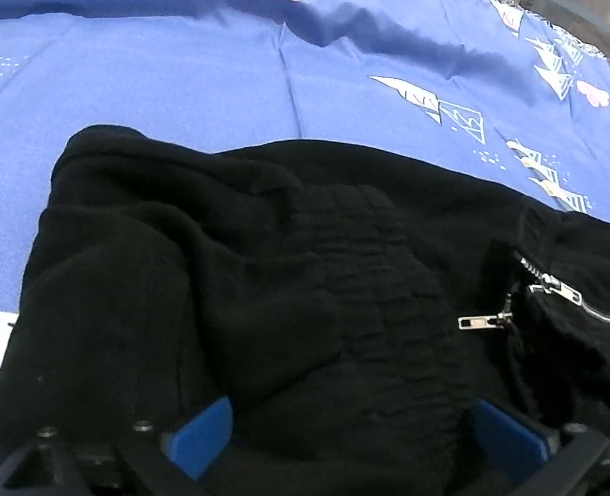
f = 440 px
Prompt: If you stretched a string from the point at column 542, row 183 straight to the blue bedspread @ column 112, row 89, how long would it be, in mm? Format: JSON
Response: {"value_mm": 420}

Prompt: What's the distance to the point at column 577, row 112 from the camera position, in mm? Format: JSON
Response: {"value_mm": 641}

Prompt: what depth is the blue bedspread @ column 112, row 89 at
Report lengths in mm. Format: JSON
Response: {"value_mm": 318}

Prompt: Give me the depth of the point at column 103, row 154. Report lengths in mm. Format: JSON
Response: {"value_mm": 171}

